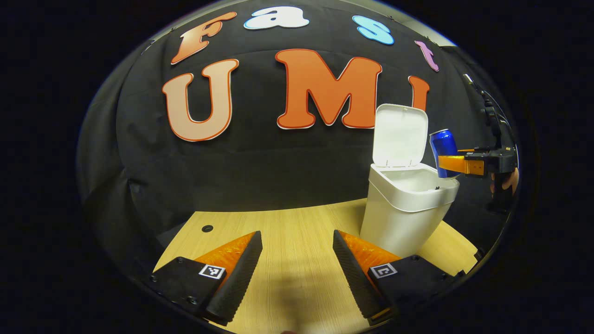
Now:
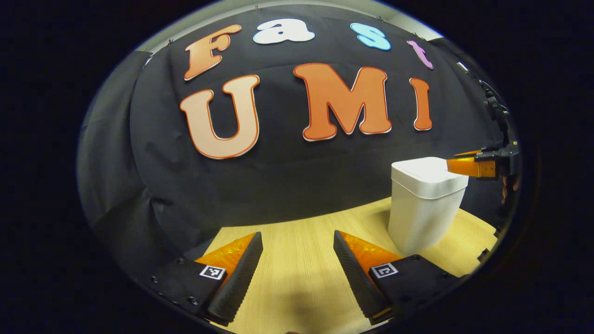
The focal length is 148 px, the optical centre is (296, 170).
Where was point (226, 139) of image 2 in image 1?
[199, 122]
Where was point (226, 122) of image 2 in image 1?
[202, 105]
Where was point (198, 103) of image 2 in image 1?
[178, 86]
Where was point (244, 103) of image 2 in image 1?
[220, 87]
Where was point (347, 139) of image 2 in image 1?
[327, 131]
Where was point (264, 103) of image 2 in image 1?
[241, 87]
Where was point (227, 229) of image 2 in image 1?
[199, 214]
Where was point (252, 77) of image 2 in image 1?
[232, 61]
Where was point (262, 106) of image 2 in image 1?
[238, 91]
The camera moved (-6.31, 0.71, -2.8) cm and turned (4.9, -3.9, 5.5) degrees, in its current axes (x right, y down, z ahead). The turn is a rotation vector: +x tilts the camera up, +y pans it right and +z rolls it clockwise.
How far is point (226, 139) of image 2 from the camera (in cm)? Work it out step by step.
In image 1: (199, 122)
Lens distortion: too large to triangulate
Estimated depth ≈ 43.8 cm
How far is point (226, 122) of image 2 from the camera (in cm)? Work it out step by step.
In image 1: (202, 105)
Lens distortion: too large to triangulate
Estimated depth ≈ 42.3 cm
